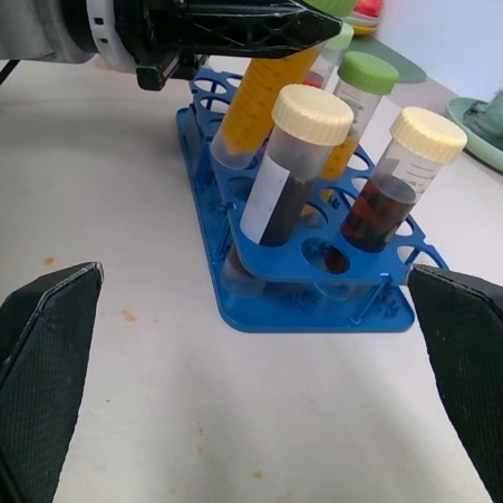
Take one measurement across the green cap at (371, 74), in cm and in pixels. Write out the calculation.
Real size ≈ 3.5 cm
Edges: (342, 62), (394, 84)
Size in the image = √((394 − 342)² + (84 − 62)²) = 56 px
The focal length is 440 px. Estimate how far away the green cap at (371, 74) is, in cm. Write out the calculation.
Distance = focal length × real size ÷ size in the image = 440 × 3.5 ÷ 56 = 27.5 cm
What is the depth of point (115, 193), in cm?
29.6
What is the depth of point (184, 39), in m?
0.223
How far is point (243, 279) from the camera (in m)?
0.246
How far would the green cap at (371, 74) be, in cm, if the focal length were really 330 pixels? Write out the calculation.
Distance = focal length × real size ÷ size in the image = 330 × 3.5 ÷ 56 = 20.6 cm
